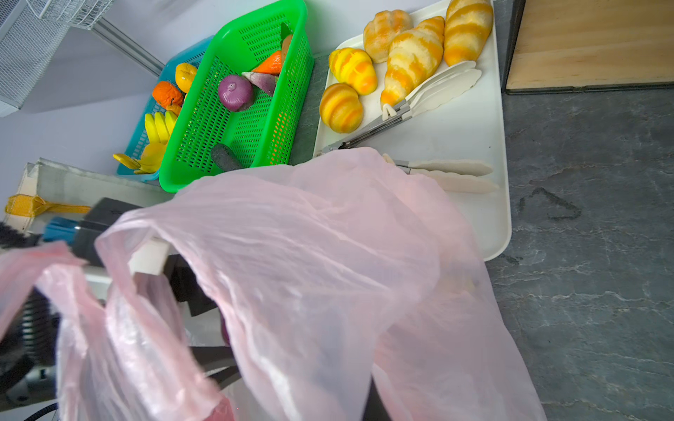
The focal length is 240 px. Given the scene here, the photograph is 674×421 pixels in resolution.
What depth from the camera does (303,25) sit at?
411 mm

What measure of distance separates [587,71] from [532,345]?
10.61 inches

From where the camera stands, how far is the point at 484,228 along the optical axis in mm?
256

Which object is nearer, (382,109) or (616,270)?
(616,270)

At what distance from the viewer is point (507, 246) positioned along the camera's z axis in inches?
9.68

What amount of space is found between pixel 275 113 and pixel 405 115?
195 mm

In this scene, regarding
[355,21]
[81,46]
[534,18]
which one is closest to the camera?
[534,18]

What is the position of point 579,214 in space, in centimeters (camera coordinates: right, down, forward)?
(23.0, 1.2, 22.7)

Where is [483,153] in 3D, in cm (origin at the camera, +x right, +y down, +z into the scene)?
(17.0, -5.5, 28.0)

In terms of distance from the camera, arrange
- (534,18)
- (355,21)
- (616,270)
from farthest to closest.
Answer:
(355,21)
(534,18)
(616,270)

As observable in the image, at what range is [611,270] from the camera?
0.21m

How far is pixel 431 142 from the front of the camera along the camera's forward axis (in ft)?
1.04

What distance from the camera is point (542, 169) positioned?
25.2cm

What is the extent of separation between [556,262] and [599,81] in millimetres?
183

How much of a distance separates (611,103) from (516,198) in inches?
5.01

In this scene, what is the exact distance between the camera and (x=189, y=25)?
22.20 inches

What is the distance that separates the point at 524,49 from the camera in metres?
0.29

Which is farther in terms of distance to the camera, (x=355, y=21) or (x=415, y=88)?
(x=355, y=21)

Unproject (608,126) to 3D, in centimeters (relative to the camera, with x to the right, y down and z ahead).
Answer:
(27.0, -7.2, 23.7)

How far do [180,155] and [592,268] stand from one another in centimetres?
62.5

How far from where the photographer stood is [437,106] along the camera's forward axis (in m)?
0.33

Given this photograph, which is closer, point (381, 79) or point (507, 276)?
point (507, 276)

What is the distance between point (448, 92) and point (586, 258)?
22.6 centimetres
